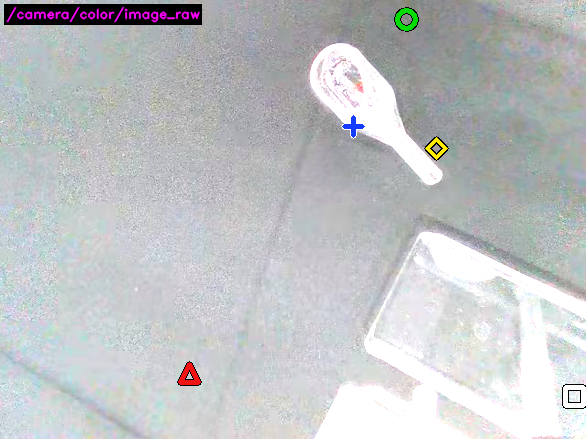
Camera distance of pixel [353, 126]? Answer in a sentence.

The depth is 35 cm.

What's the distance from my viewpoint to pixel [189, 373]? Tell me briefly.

Roughly 46 cm from the viewpoint.

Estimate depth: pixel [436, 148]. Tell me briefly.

Around 35 cm.

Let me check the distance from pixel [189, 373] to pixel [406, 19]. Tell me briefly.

32 cm

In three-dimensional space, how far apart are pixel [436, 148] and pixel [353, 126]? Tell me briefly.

Just about 5 cm.

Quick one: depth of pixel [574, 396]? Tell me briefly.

35 cm, roughly.

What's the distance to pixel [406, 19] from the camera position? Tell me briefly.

About 34 cm from the camera.

